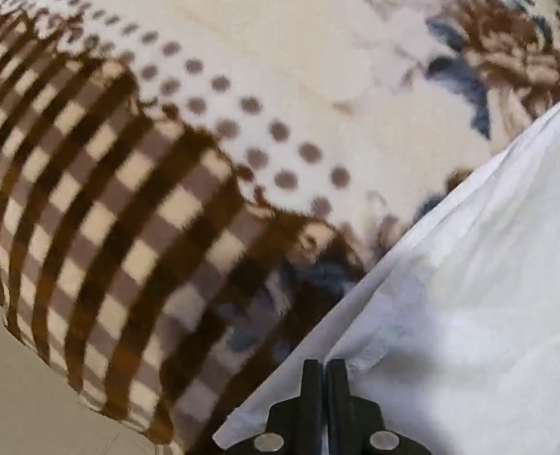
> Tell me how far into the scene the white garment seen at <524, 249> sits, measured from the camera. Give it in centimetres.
16.2cm
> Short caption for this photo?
Gripper at a white cloth on a patterned blanket
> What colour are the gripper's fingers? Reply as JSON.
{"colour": "black"}
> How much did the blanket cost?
Can't tell from the photo.
